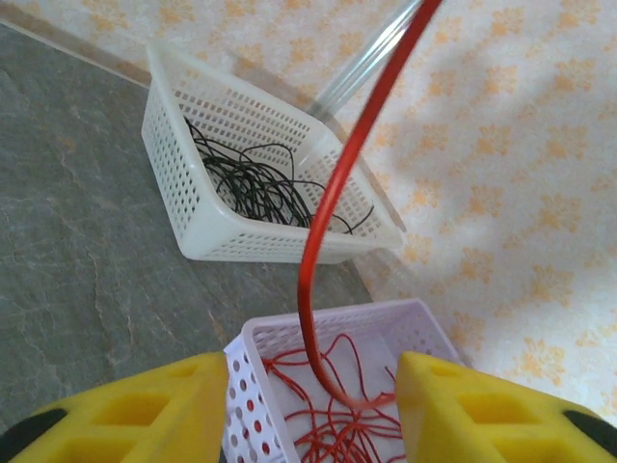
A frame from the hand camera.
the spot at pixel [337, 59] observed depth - 28 in.
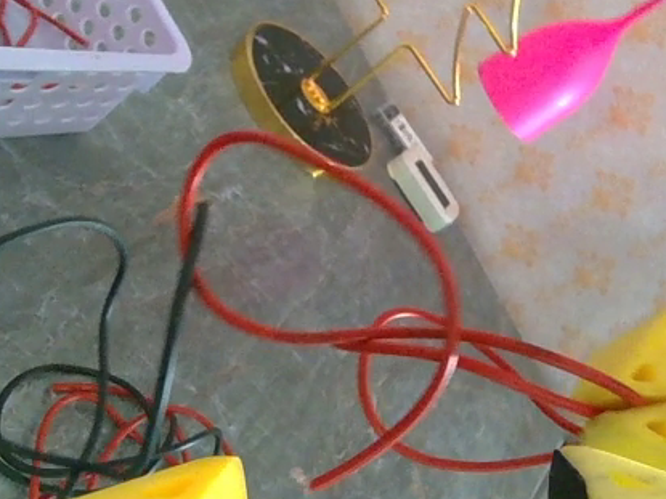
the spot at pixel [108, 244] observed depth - 14 in.
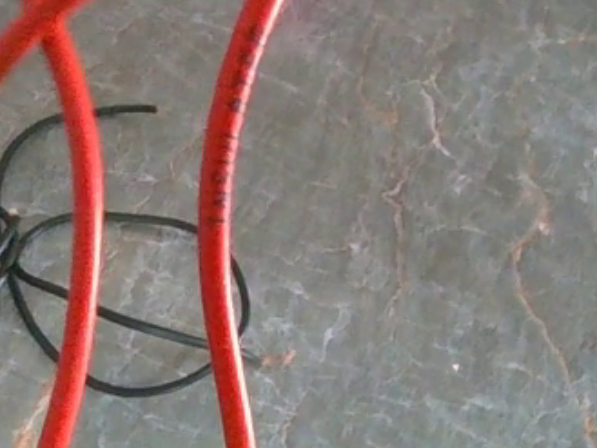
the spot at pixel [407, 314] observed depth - 12 in.
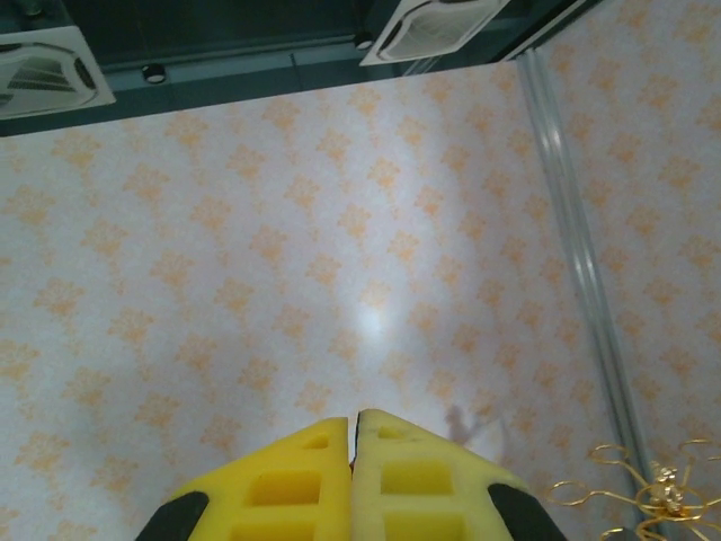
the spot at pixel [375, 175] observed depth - 29 in.
